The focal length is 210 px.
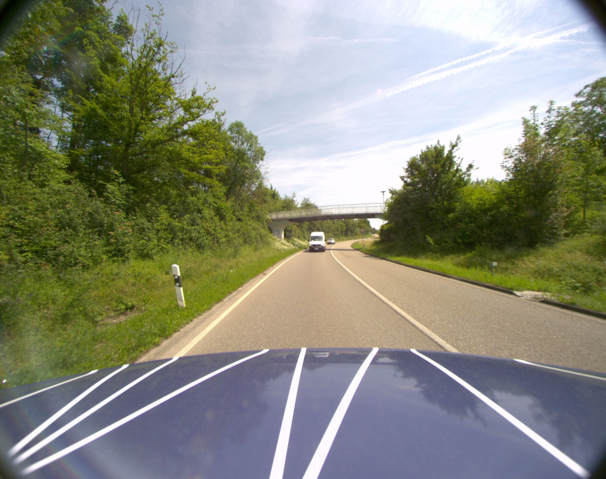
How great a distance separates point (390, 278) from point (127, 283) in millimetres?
8846

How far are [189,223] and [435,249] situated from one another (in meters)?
16.1

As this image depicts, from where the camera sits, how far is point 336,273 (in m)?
10.0

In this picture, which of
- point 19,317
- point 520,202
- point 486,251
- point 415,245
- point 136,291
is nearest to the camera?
point 19,317

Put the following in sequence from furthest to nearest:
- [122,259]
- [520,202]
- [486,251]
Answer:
1. [486,251]
2. [520,202]
3. [122,259]

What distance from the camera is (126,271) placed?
6.74m

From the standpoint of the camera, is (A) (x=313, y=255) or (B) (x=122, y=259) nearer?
(B) (x=122, y=259)

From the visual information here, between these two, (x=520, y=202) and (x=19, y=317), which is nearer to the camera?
(x=19, y=317)

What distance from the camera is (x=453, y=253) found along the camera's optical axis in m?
14.1

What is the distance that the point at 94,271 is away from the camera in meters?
5.91

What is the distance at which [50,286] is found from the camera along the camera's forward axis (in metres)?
4.61

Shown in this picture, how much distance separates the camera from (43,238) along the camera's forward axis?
493 cm

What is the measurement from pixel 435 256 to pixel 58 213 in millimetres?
18112

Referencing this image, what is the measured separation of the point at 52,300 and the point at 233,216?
51.6 feet

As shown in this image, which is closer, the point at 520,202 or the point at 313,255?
the point at 520,202

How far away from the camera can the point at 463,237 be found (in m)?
14.4

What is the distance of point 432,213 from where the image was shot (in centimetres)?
1716

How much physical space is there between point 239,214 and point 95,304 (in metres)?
15.3

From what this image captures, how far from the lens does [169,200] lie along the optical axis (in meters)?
10.7

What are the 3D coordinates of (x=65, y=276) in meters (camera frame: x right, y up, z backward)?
(-5.70, -0.83, -5.08)

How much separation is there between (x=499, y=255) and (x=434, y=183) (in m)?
12.6

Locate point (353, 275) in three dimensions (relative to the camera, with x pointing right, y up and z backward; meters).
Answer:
(2.18, -1.48, -9.37)

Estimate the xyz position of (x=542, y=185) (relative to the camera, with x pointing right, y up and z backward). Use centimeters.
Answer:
(1059, 251, -945)
